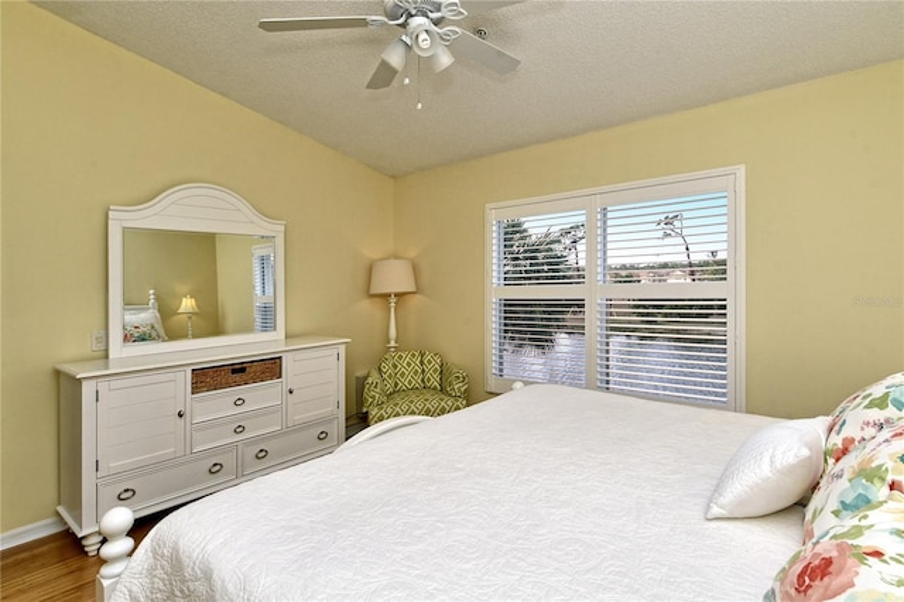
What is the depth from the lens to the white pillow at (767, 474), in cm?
109.2
